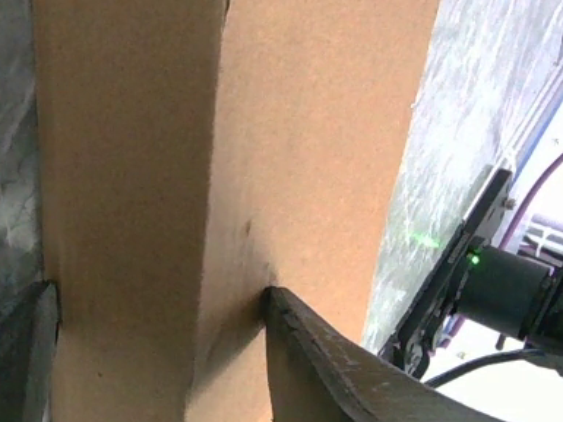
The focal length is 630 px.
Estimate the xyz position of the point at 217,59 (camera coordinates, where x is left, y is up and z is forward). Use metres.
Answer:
(0.010, 0.023, 0.096)

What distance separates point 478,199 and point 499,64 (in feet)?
0.458

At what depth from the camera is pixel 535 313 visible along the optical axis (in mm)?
501

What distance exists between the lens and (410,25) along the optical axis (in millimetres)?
152

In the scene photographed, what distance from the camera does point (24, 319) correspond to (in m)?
0.112

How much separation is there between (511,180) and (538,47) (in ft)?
0.384

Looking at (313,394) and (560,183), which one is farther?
(560,183)

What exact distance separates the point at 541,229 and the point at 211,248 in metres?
0.778

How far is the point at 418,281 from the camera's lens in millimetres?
475

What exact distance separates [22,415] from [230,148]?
0.204 ft

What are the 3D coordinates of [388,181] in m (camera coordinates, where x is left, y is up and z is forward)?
(-0.029, 0.008, 0.181)

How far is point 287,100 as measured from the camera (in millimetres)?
118

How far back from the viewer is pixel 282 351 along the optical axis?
0.386 ft

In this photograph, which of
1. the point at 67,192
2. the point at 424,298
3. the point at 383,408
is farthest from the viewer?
the point at 424,298

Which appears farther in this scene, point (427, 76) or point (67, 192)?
point (427, 76)

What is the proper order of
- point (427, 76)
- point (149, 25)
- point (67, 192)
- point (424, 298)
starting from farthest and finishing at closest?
point (424, 298) → point (427, 76) → point (67, 192) → point (149, 25)

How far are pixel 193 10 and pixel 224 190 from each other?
3.1 centimetres

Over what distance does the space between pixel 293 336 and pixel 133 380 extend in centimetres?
4.5

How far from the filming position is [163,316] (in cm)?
12.2

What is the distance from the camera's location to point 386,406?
0.080 m

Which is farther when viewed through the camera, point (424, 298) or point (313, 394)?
point (424, 298)

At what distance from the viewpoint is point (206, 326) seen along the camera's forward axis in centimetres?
12.2

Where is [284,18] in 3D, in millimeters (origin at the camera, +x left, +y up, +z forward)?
(0, 32, 106)
